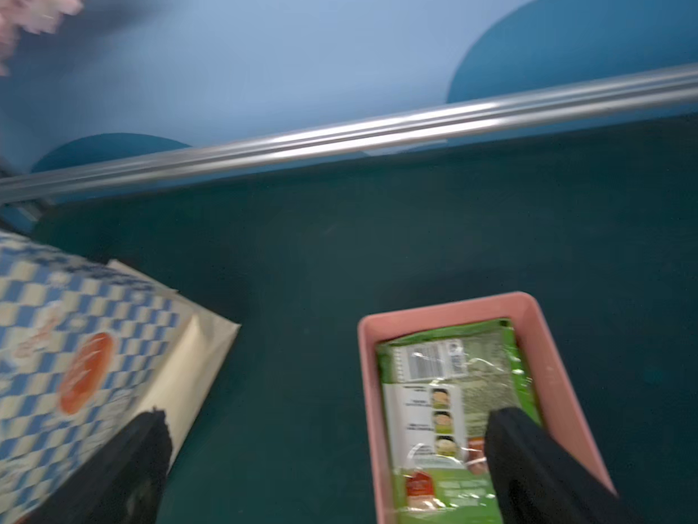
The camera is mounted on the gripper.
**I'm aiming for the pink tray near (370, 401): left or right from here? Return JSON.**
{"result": "right"}

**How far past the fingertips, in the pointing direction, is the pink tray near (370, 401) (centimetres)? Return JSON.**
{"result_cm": 16.6}

